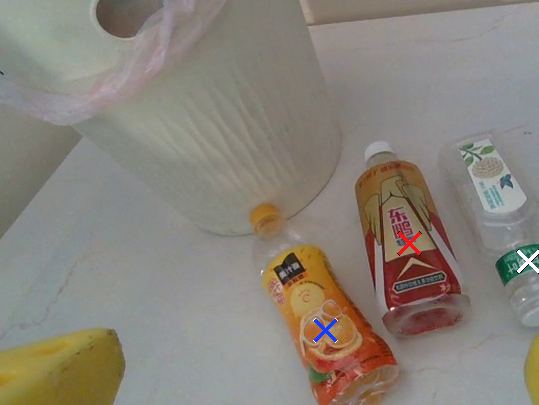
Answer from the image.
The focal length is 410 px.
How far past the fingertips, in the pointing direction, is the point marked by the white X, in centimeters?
around 17.3 cm
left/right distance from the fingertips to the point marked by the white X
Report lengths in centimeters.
14.7 cm right
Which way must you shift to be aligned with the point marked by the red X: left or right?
right
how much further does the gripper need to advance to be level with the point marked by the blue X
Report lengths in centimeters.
around 15.6 cm
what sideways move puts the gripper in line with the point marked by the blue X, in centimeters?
0.3 cm right
